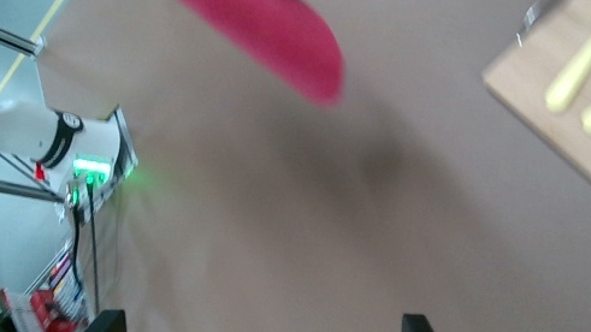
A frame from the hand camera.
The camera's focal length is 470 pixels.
Input: Euclidean distance, fingertips → the point @ (254, 12)?
Output: approximately 33.1 cm
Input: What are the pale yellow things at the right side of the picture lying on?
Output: They are lying on a light brown board.
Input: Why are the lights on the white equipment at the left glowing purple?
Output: They aren't purple; the lights on that equipment are glowing green.
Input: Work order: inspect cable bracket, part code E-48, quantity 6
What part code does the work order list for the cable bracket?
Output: The part code listed is E-48.
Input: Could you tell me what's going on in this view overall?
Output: A mostly bare brownish-grey surface fills the view, with a bright pink object reaching in from the top and a soft shadow on the surface. On the left there is white equipment with glowing lights and black cables, with some red and white items below it. A board holding some pale yellow things is at the upper right, and small dark pieces show along the bottom edge.
